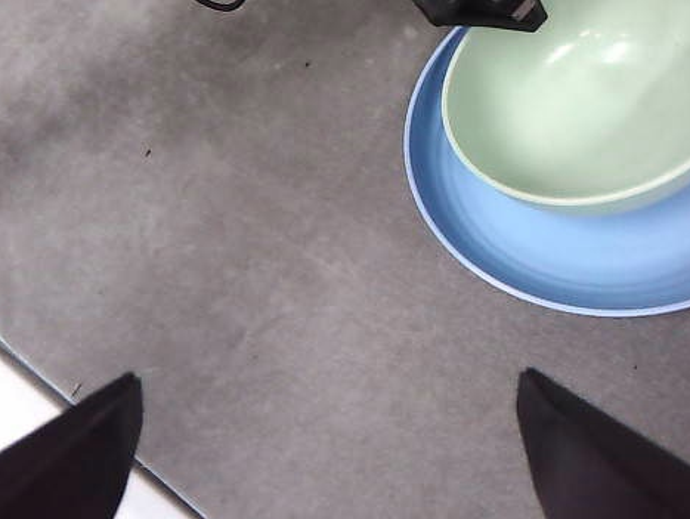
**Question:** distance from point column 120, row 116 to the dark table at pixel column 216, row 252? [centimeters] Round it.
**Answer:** around 14 cm

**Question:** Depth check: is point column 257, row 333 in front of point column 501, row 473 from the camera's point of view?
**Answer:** no

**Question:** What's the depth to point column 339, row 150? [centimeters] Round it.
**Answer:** around 40 cm

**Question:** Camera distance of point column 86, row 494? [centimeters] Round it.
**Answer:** around 10 cm

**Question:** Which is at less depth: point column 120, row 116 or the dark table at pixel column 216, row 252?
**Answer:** the dark table at pixel column 216, row 252

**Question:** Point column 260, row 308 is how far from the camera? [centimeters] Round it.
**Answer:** around 38 cm

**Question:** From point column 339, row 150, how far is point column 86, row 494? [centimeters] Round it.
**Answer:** around 31 cm

